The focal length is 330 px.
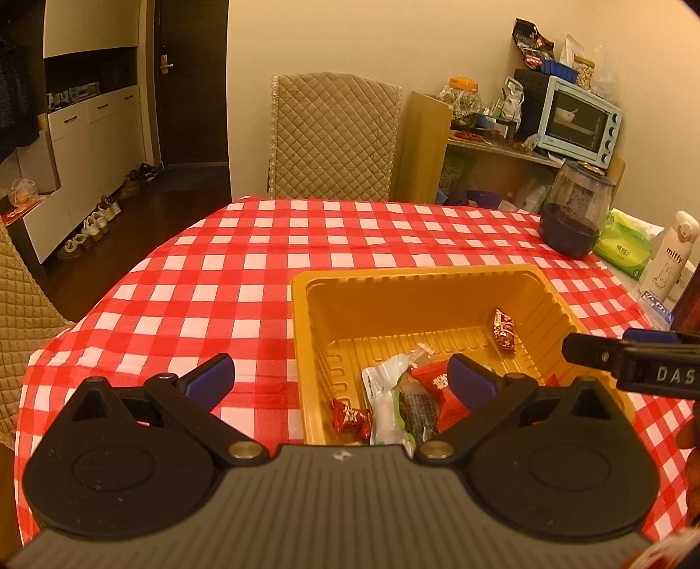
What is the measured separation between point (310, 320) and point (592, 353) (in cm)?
20.1

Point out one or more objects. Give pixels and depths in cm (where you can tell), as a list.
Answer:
- white-green packet (387,398): 23.8 cm
- white Miffy bottle (670,258)
- quilted chair (333,136): 102.8 cm
- yellow plastic tray (302,324): 24.3 cm
- red-and-white candy (503,329): 31.3 cm
- small red candy (350,416): 22.6 cm

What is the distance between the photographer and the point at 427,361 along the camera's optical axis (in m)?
0.29

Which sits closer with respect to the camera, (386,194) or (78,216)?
(386,194)

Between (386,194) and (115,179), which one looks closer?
(386,194)

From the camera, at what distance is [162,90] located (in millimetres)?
2309

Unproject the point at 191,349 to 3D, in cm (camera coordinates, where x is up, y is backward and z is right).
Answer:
(-7.0, -28.7, -14.5)

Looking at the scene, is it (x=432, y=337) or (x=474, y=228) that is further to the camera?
(x=474, y=228)

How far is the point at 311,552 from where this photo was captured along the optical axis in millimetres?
35

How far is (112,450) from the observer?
0.05 metres

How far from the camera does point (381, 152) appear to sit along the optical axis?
3.531ft

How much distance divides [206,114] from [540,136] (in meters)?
2.64

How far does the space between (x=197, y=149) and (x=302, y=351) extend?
3.06 meters

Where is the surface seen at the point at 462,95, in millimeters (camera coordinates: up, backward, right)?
(662, -1001, 444)

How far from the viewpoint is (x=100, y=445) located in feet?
0.16

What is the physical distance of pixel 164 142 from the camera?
2.62 metres

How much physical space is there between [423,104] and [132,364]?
1156mm

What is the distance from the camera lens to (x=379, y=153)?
42.44 inches
